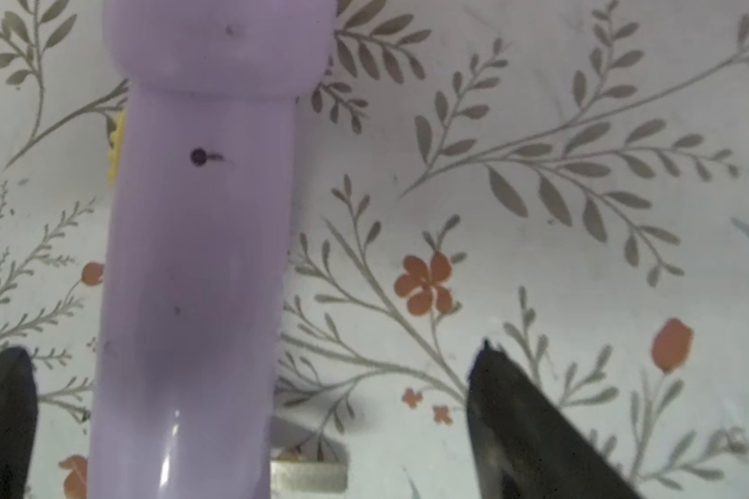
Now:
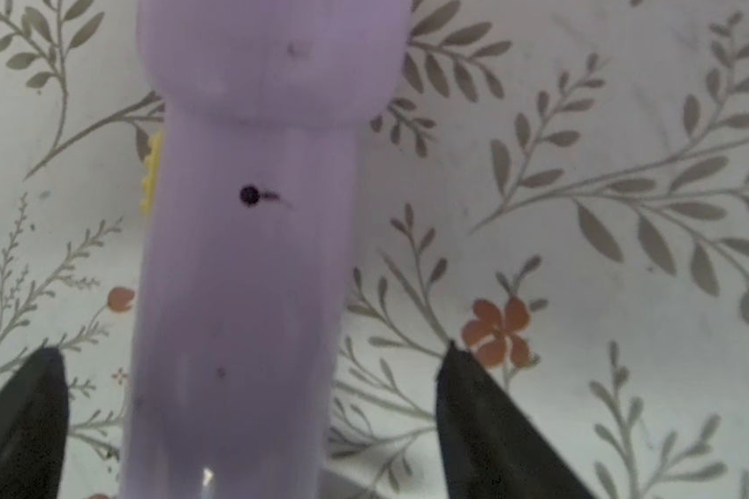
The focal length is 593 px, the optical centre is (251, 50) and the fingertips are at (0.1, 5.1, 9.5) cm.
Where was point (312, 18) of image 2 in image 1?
[248, 4]
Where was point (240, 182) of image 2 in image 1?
[191, 145]
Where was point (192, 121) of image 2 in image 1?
[150, 96]
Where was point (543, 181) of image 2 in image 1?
[460, 149]
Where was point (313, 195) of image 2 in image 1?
[254, 155]
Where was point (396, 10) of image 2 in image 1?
out of view
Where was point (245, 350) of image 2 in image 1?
[197, 290]
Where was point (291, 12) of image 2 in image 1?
[232, 0]
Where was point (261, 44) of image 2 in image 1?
[206, 27]
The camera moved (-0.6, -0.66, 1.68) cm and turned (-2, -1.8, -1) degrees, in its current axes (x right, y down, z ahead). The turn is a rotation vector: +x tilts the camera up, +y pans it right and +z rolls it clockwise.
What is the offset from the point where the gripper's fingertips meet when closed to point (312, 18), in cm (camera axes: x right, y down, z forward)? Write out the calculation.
Match in image 1: (248, 4)
Lens distortion: small
Without the rotation = (248, 4) rotated by (2, 1.8, 1) degrees = (268, -17)
Shift in x = 268 - 312 = -44 px
Pixels from centre = 268 - 251 = 17 px
Depth = (focal length * move right - pixels from centre * move ahead) / shift = (593 * (-0.6) - 17 * 1.68) / (-44) = (-355.8 - 28.56) / (-44) = -384.36 / (-44) = 8.7 cm
Right of the camera = (x - centre x) * depth / focal length = (312 - 251) * 8.7 / 593 = 0.9 cm
Down from the camera = (y - centre y) * depth / focal length = (18 - 50) * 8.7 / 593 = -0.5 cm
From the fingertips = (right, down, depth) - fingertips = (0.9, -0.5, 8.7) - (0.1, 5.1, 9.5) = (0.8, -5.6, -0.8) cm
Would closing now pinch that exact spot? no
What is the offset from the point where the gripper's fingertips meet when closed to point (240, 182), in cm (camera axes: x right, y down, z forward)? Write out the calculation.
Match in image 1: (191, 145)
Lens distortion: small
Without the rotation = (191, 145) rotated by (2, 1.8, 1) degrees = (209, 123)
Shift in y = 123 - 182 = -59 px
Pixels from centre = 123 - 50 = 73 px
Depth = (focal length * move down - pixels from centre * move ahead) / shift = (593 * (-0.66) - 73 * 1.68) / (-59) = (-391.38 - 122.64) / (-59) = -514.02 / (-59) = 8.7 cm
Right of the camera = (x - centre x) * depth / focal length = (240 - 251) * 8.7 / 593 = -0.2 cm
Down from the camera = (y - centre y) * depth / focal length = (182 - 50) * 8.7 / 593 = 1.9 cm
From the fingertips = (right, down, depth) - fingertips = (-0.2, 1.9, 8.7) - (0.1, 5.1, 9.5) = (-0.3, -3.2, -0.8) cm
Would closing now pinch that exact spot? no
